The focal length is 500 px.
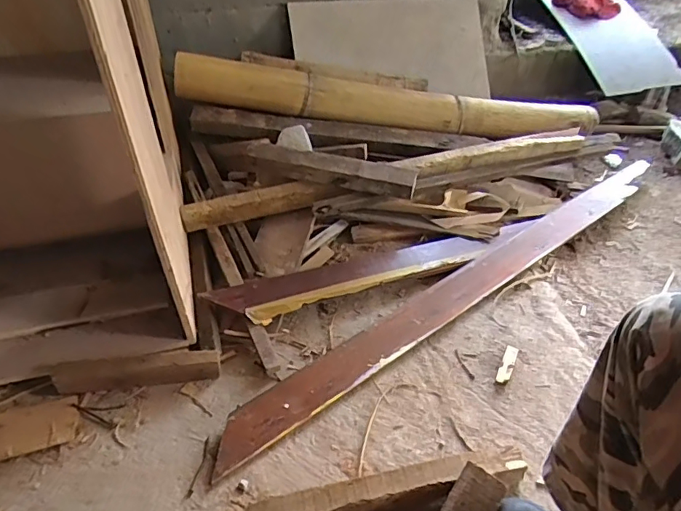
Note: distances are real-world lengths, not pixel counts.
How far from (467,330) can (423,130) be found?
682 millimetres

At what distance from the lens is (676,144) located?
178.8 centimetres

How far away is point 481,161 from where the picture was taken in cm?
135.9

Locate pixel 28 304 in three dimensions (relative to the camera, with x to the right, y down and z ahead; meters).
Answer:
(-0.624, 0.098, 1.024)

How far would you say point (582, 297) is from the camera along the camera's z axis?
1.188 meters

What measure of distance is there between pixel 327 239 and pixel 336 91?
0.446 m

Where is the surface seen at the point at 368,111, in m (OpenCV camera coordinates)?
(0.082, -0.419, 1.460)

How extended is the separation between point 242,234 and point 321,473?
57.5 cm

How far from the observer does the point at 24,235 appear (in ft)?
3.644

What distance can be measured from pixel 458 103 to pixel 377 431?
3.283 ft

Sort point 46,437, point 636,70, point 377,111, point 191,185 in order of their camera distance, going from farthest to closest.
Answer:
point 636,70, point 377,111, point 191,185, point 46,437

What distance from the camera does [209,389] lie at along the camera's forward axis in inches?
37.83

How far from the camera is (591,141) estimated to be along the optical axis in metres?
1.564

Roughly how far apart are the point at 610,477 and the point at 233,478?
56.9cm

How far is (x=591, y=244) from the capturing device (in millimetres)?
1353

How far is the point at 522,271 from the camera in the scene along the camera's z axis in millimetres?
1186

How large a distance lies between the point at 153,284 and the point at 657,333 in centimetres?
99.9

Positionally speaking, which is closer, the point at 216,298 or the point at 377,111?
the point at 216,298

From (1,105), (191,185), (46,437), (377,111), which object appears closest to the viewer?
(46,437)

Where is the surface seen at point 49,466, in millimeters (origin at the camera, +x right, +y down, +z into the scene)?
(-485, 352, 854)

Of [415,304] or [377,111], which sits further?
[377,111]

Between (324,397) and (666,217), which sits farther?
(666,217)

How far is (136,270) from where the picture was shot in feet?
3.819
